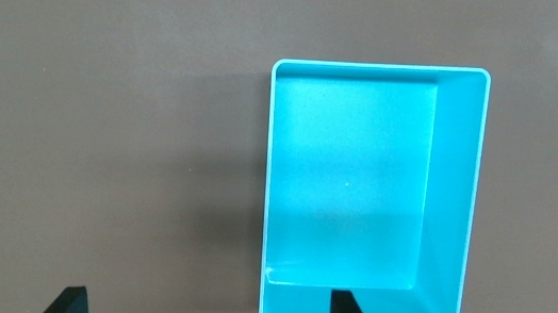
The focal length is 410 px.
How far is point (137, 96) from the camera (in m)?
0.549
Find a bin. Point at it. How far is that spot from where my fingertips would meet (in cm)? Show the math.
Where the fingertips would meet: pixel (213, 300), depth ≈ 16.4 cm
Bin: pixel (458, 193), depth ≈ 49.6 cm
Forward = object depth − fingertip depth = 49.6 − 16.4 = 33.2 cm
Right of the fingertips ≈ 27.5 cm
Down from the fingertips ≈ -0.8 cm
Distance = √(forward² + right² + down²) = √(33.2² + 27.5² + (-0.8)²) = 43.1 cm
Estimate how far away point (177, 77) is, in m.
0.545
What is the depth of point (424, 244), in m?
0.564
